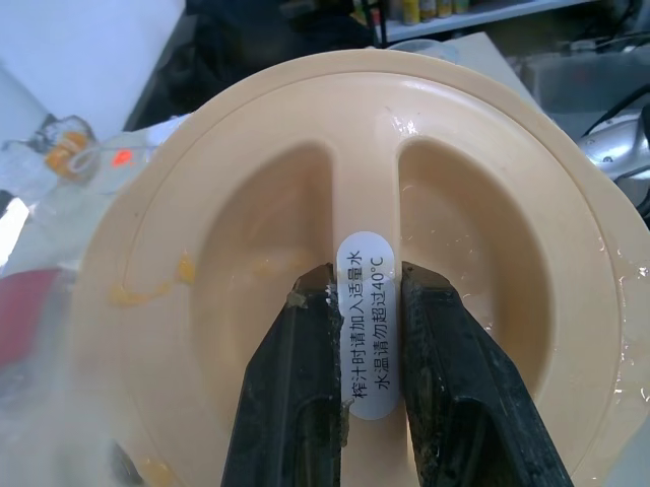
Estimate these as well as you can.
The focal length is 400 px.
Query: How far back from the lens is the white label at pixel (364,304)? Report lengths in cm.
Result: Approximately 8.6 centimetres.
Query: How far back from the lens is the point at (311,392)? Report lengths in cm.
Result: Approximately 6.1 centimetres.
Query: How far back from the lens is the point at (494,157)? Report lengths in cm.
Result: Approximately 10.4 centimetres.
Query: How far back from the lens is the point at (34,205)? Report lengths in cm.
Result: Approximately 44.6 centimetres.
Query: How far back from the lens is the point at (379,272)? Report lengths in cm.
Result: Approximately 8.7 centimetres.
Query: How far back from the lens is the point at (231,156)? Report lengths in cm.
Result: Approximately 10.4 centimetres.
